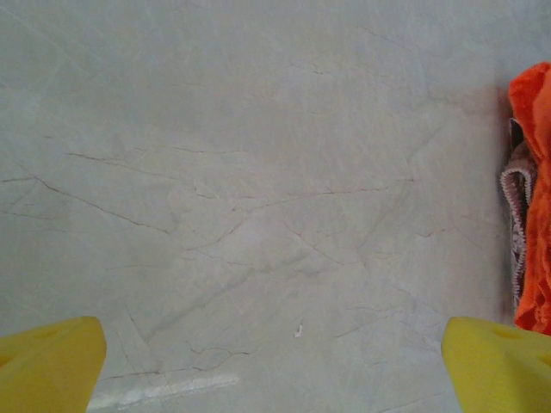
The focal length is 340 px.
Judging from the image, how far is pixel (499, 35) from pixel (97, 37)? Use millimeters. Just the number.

435

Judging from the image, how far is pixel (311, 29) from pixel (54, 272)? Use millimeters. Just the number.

200

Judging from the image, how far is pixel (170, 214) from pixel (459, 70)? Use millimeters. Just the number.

320

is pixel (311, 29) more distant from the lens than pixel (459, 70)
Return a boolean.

false

